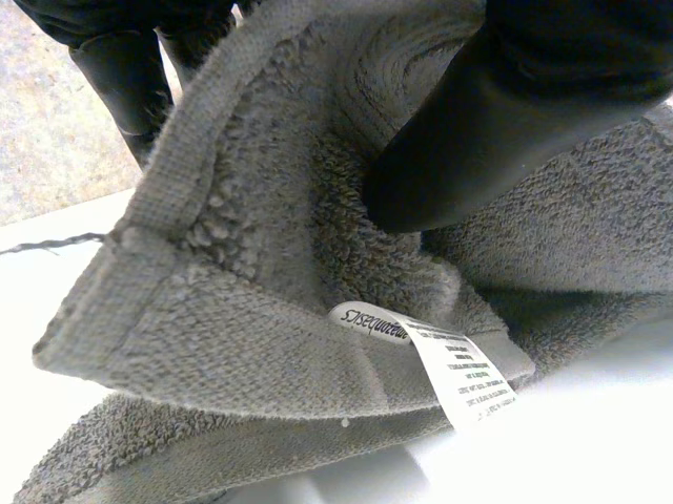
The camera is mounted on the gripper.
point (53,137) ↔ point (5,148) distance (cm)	6
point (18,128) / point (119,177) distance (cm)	13
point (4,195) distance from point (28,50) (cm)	20
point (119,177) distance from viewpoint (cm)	63
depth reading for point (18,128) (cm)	55
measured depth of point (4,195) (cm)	57
